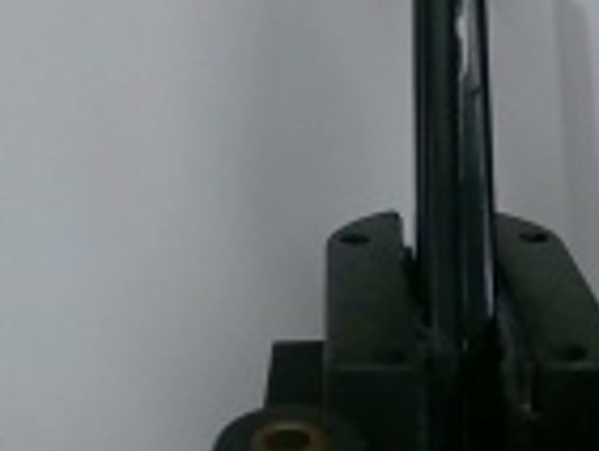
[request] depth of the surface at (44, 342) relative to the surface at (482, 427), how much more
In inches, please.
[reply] 1.8 inches
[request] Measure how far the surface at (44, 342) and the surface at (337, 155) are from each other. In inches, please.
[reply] 1.9 inches
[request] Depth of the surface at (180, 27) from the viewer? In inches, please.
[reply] 5.7 inches
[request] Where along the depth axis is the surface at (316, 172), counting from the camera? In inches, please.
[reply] 5.1 inches
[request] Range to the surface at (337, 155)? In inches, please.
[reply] 5.2 inches
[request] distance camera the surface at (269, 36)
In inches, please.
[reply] 5.7 inches
